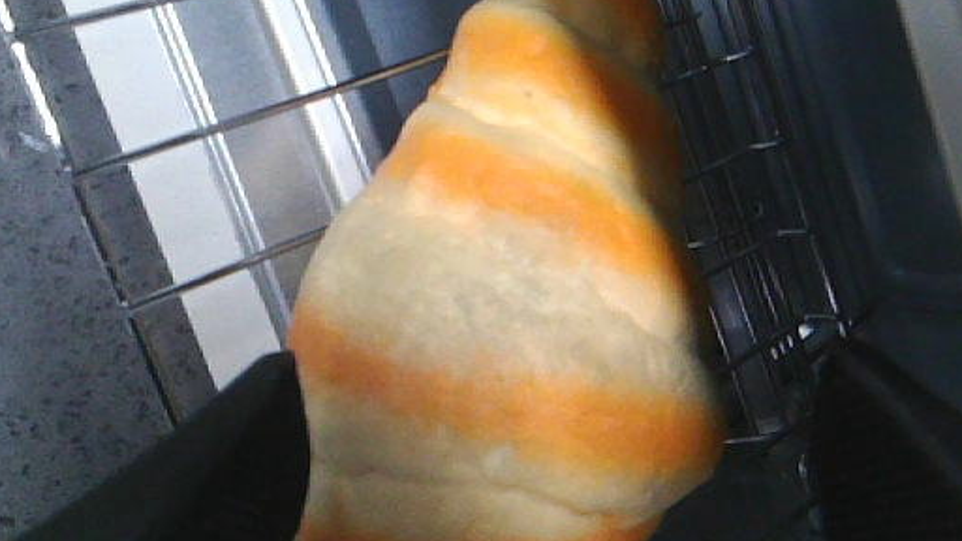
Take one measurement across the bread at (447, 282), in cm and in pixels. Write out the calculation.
Actual span ~ 6.8 cm
Edges: (301, 289), (693, 272)
Span in pixels = sqrt((693 - 301)**2 + (289 - 272)**2) = 392 px
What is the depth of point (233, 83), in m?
0.201
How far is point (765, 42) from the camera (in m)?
0.309
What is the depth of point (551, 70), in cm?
16.5
